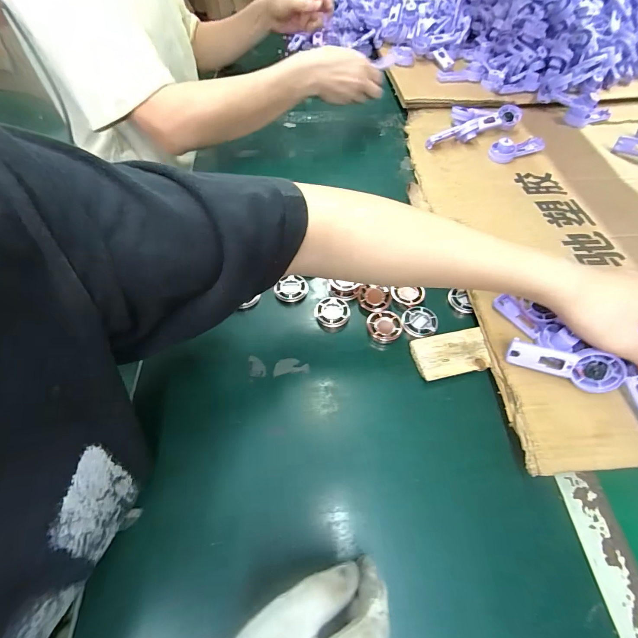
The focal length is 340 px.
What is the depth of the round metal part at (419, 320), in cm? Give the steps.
Edge pixels: (401, 322), (438, 322)
Actual size ≈ 4.2 cm
Size in pixels = 438 − 401 = 37 px
Depth = focal length × actual size / size in pixels = 340 × 4.2 / 37 = 38.6 cm
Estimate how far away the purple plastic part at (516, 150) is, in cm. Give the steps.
Edge pixels: (489, 158), (542, 139)
Actual size ≈ 9.3 cm
Size in pixels = √((542 − 489)² + (158 − 139)²) = 56 px
Depth = focal length × actual size / size in pixels = 340 × 9.3 / 56 = 56.5 cm
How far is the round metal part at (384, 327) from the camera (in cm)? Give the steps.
Edge pixels: (366, 327), (402, 327)
Actual size ≈ 4.1 cm
Size in pixels = 402 − 366 = 36 px
Depth = focal length × actual size / size in pixels = 340 × 4.1 / 36 = 38.7 cm
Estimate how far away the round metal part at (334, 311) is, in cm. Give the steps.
Edge pixels: (313, 312), (350, 312)
Actual size ≈ 4.4 cm
Size in pixels = 350 − 313 = 37 px
Depth = focal length × actual size / size in pixels = 340 × 4.4 / 37 = 40.4 cm
